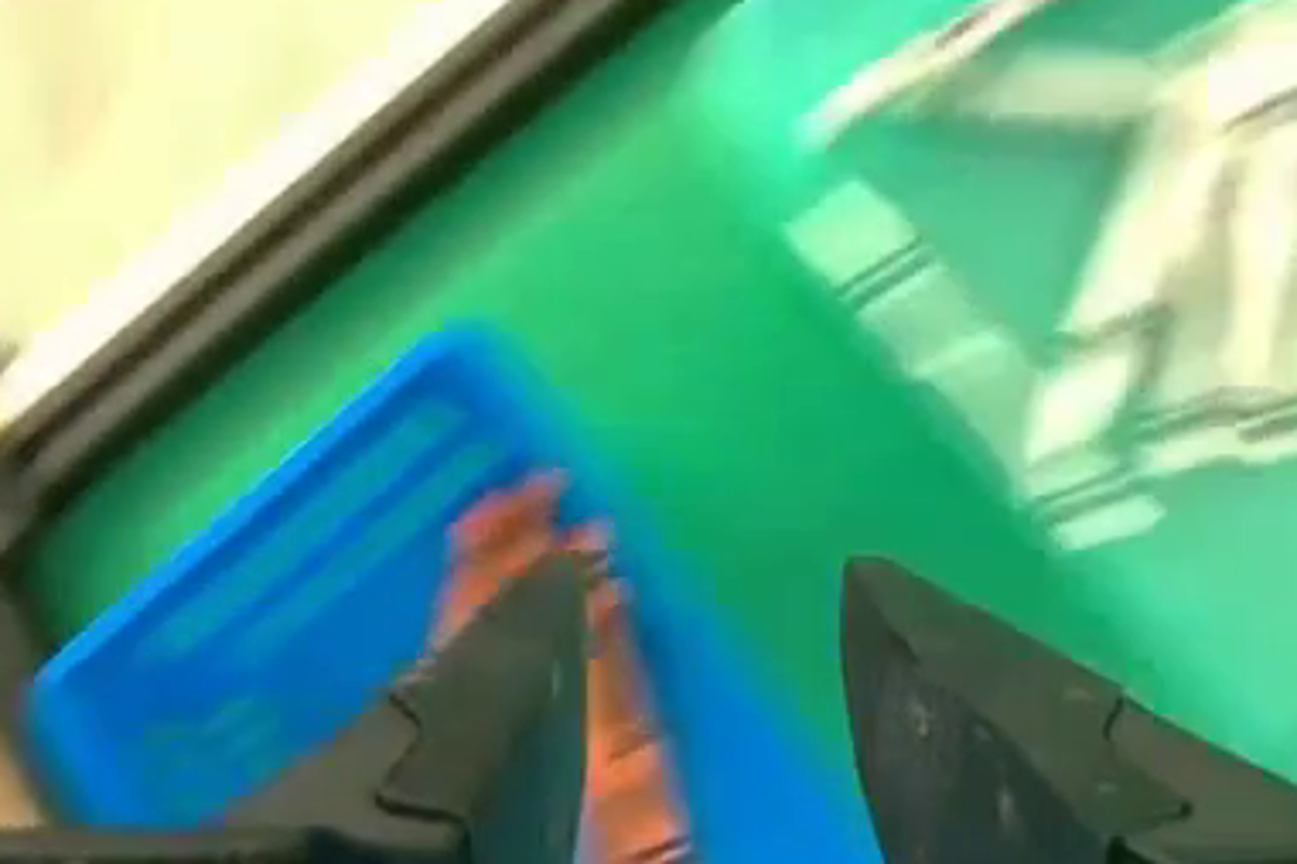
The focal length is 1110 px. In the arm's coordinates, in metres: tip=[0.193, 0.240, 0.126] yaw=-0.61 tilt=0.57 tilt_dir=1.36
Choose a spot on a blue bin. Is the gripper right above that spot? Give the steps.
Blue bin: pixel (223, 671)
Spot straight below the gripper: (819, 599)
Gap right in the picture ≈ -0.130 m
Gap up in the picture ≈ -0.014 m
Picture right, in the arm's axes = (cos(yaw), sin(yaw)) = (cos(-0.61), sin(-0.61)) = (0.820, -0.573)
Picture up, in the arm's axes = (-sin(yaw), cos(yaw)) = (0.573, 0.820)
Move = gap right × picture right + gap up × picture up = -0.130 × (0.820, -0.573) + (-0.014) × (0.573, 0.820) = (-0.115, 0.063) m
Target = tip + move = (0.193, 0.240) + (-0.115, 0.063) = (0.078, 0.303) m
Distance to move = √((-0.115)² + 0.063²) = 0.131 m
Lined up (within 0.02 m)? 0.131 ≥ 0.02, so no
